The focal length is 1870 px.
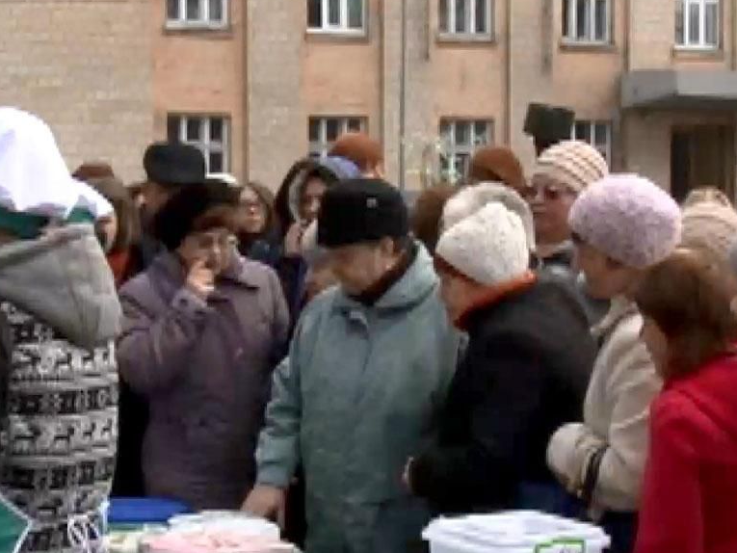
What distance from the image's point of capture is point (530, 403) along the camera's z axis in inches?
195

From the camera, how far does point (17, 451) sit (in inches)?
150

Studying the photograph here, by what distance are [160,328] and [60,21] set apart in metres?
21.0

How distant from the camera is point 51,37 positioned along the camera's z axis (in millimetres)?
26304

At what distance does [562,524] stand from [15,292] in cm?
138

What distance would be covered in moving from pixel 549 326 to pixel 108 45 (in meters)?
22.5

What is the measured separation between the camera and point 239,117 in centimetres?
2852

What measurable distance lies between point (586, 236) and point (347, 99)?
80.4 ft

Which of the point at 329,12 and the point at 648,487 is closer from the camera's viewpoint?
the point at 648,487

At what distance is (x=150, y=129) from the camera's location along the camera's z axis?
2762 cm

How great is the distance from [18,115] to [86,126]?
2312 centimetres

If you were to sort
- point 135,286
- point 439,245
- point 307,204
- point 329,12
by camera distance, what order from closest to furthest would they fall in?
point 439,245 → point 135,286 → point 307,204 → point 329,12

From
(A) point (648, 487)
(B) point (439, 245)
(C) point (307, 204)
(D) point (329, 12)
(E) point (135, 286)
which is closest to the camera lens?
(A) point (648, 487)

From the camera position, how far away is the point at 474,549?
13.4 feet

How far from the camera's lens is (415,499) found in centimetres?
542

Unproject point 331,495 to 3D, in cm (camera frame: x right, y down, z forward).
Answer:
(-11, 65, 551)

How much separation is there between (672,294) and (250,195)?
3.93 m

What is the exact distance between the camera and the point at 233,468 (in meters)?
6.30

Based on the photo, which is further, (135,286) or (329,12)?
(329,12)

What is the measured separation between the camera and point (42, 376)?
12.4 ft

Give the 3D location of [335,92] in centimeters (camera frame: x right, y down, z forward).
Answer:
(-51, -288, 2925)

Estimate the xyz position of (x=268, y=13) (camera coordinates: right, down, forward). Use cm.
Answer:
(-153, -402, 2865)
